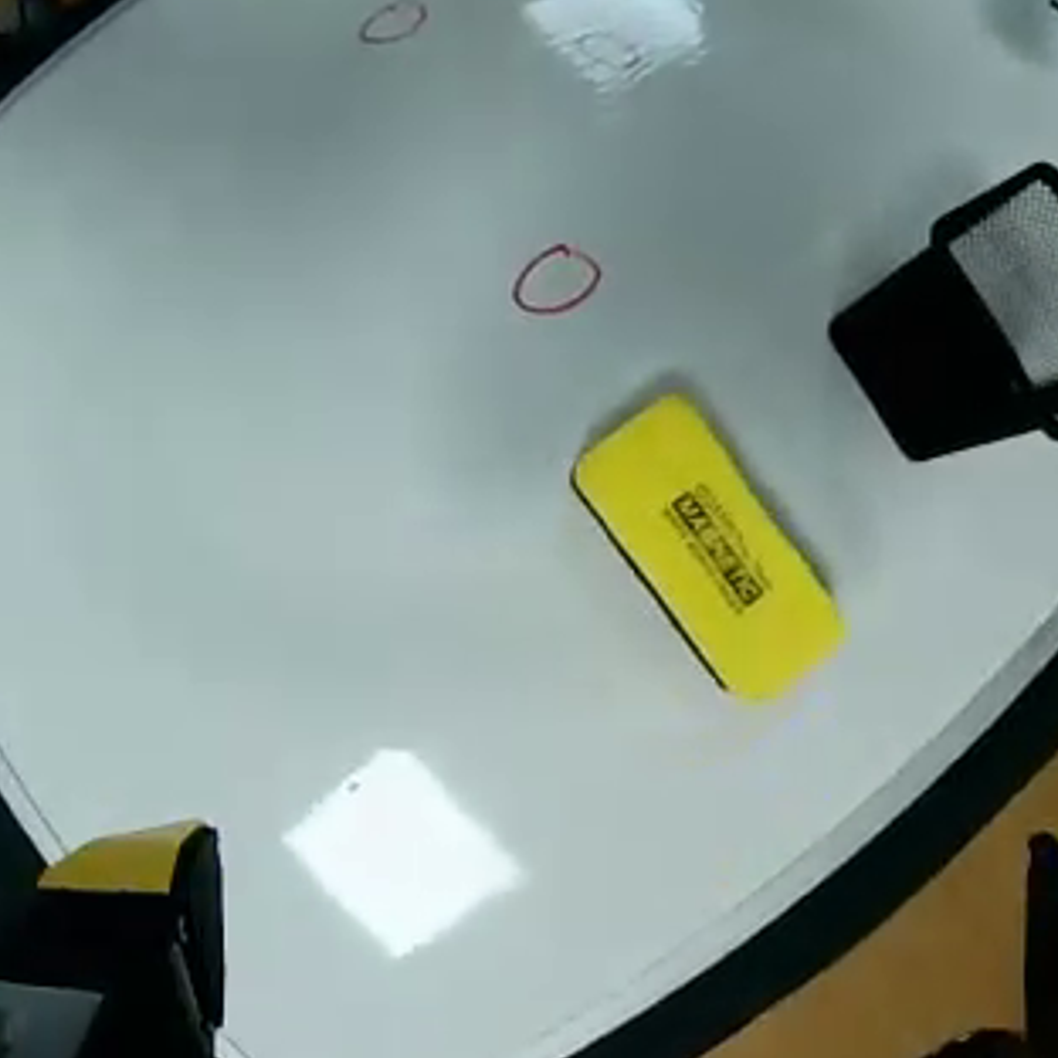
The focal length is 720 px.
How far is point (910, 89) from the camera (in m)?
0.300
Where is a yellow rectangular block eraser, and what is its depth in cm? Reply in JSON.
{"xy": [662, 483], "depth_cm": 24.9}
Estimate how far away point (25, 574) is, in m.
0.239
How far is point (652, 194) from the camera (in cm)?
28.0
